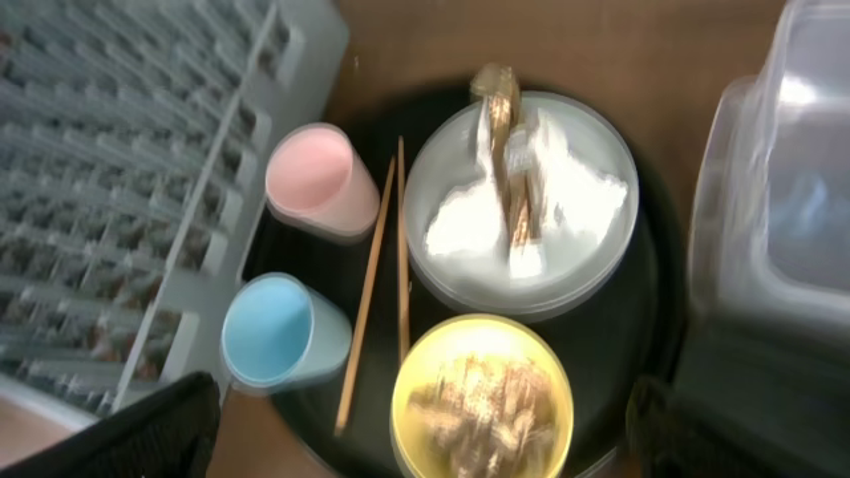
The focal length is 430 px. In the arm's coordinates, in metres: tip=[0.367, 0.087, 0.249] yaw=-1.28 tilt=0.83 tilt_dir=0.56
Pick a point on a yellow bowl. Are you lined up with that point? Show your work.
Yellow bowl: at (482, 333)
Going straight down, the gripper lands at: (514, 399)
Offset right in the picture ≈ -0.020 m
Offset up in the picture ≈ 0.046 m
Picture right, in the arm's axes = (cos(yaw), sin(yaw)) = (cos(-1.28), sin(-1.28)) = (0.287, -0.958)
Picture up, in the arm's axes = (-sin(yaw), cos(yaw)) = (0.958, 0.287)
Move = offset right × picture right + offset up × picture up = -0.020 × (0.287, -0.958) + 0.046 × (0.958, 0.287) = (0.038, 0.032) m
New position = tip + move = (0.367, 0.087) + (0.038, 0.032) = (0.405, 0.119) m
Distance to move = √(0.038² + 0.032²) = 0.050 m
Lined up (within 0.02 m)? 0.050 ≥ 0.02, so no
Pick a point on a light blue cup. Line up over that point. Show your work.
Light blue cup: at (287, 329)
Going straight down, the gripper lands at: (514, 399)
Offset right in the picture ≈ -0.178 m
Offset up in the picture ≈ 0.052 m
Picture right, in the arm's axes = (cos(yaw), sin(yaw)) = (cos(-1.28), sin(-1.28)) = (0.287, -0.958)
Picture up, in the arm's axes = (-sin(yaw), cos(yaw)) = (0.958, 0.287)
Move = offset right × picture right + offset up × picture up = -0.178 × (0.287, -0.958) + 0.052 × (0.958, 0.287) = (-0.001, 0.185) m
New position = tip + move = (0.367, 0.087) + (-0.001, 0.185) = (0.366, 0.272) m
Distance to move = √((-0.001)² + 0.185²) = 0.185 m
Already lined up (within 0.02 m)? 0.185 ≥ 0.02, so no
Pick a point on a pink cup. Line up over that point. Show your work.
Pink cup: at (320, 185)
Going straight down, the gripper lands at: (514, 399)
Offset right in the picture ≈ -0.150 m
Offset up in the picture ≈ 0.173 m
Picture right, in the arm's axes = (cos(yaw), sin(yaw)) = (cos(-1.28), sin(-1.28)) = (0.287, -0.958)
Picture up, in the arm's axes = (-sin(yaw), cos(yaw)) = (0.958, 0.287)
Move = offset right × picture right + offset up × picture up = -0.150 × (0.287, -0.958) + 0.173 × (0.958, 0.287) = (0.123, 0.193) m
New position = tip + move = (0.367, 0.087) + (0.123, 0.193) = (0.490, 0.280) m
Distance to move = √(0.123² + 0.193²) = 0.229 m
Already lined up (within 0.02 m)? 0.229 ≥ 0.02, so no
